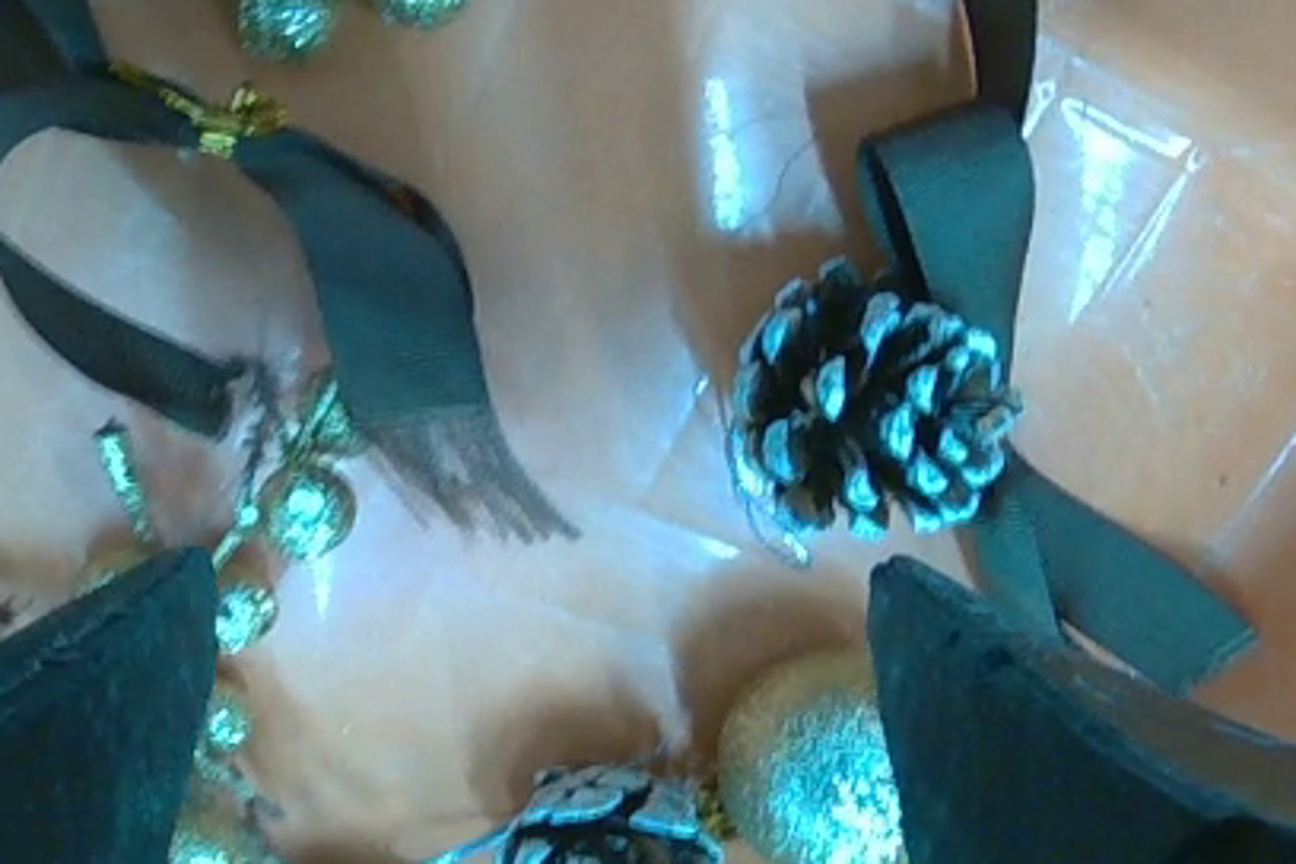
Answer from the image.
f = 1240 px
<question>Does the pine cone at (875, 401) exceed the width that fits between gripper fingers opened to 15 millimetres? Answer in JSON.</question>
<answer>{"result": true}</answer>
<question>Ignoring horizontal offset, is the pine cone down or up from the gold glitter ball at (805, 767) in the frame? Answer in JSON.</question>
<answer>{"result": "up"}</answer>
